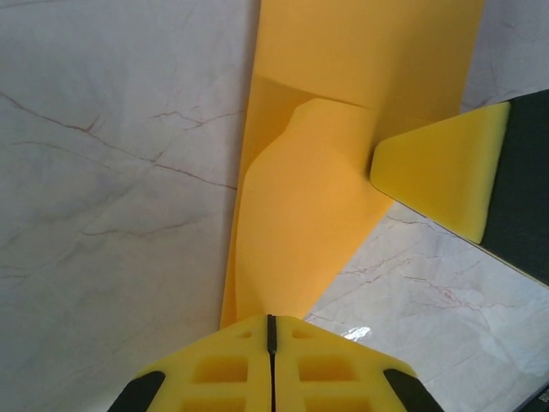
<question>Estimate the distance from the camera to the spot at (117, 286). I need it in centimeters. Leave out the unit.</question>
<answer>7.9</answer>
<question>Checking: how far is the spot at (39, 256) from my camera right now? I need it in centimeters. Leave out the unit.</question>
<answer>6.9</answer>
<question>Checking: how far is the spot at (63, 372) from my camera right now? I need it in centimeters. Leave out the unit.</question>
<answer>7.8</answer>
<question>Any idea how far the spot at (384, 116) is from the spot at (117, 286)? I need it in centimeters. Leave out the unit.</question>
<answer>9.5</answer>
